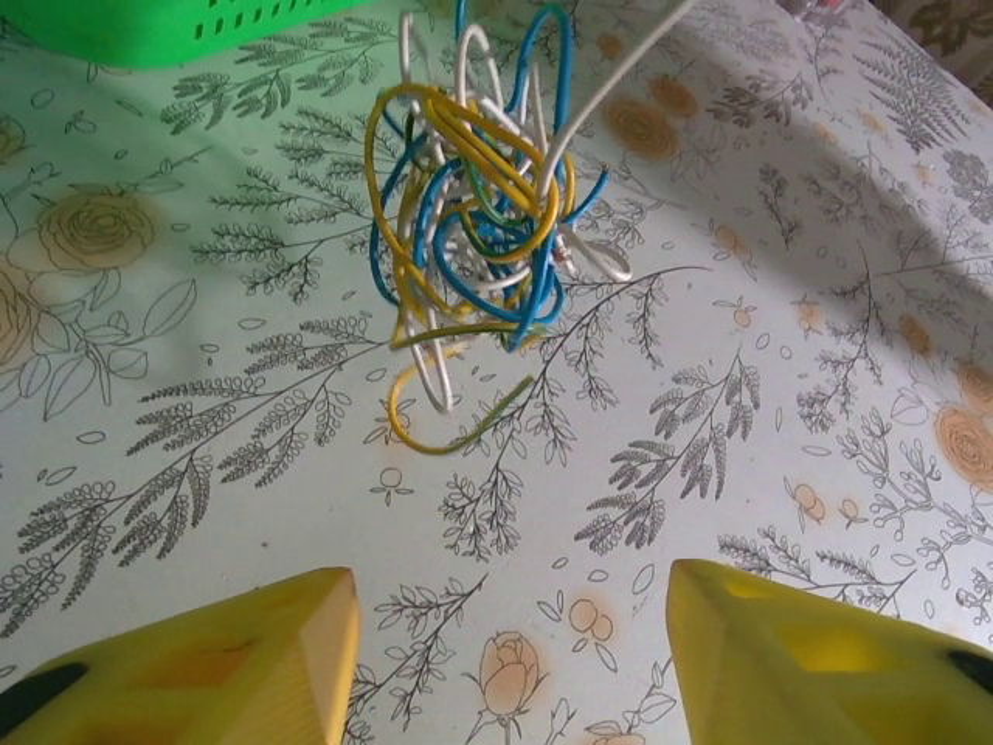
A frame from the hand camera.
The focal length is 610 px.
Is the gripper going to be short of the floral table cover at pixel <767, 404> even after moving 300 mm in the direction it points? -> no
How far forward is the green basket at pixel <104, 31>, measured from the fingertips along where the gripper points? -> about 124 mm
If I want the fingers aimed exactly at the green basket at pixel <104, 31>, how do I shift them without going forward? -> left: 114 mm; up: 85 mm
Figure out whether the floral table cover at pixel <767, 404> lies left or right of the hand. -> right
